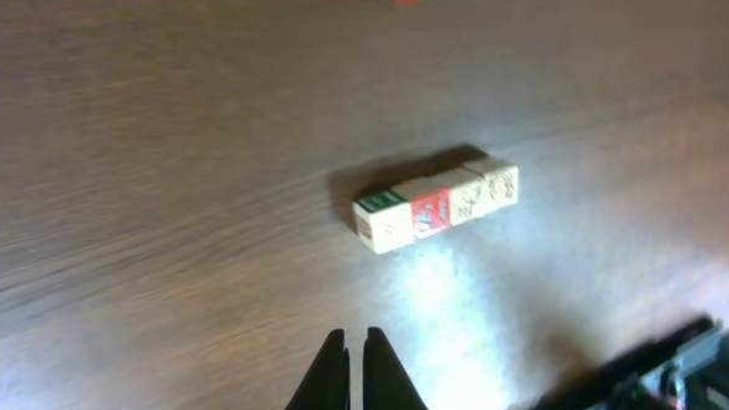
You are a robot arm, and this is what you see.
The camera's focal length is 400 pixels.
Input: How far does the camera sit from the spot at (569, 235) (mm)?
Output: Close to 391 mm.
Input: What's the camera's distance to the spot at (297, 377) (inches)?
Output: I'd estimate 12.4 in.
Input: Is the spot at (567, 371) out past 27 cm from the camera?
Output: Yes.
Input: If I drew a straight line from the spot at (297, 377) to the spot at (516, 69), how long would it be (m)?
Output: 0.294 m or so.
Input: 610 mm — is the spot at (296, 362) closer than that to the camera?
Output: Yes.
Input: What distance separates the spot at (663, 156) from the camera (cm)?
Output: Estimated at 41.0 cm.
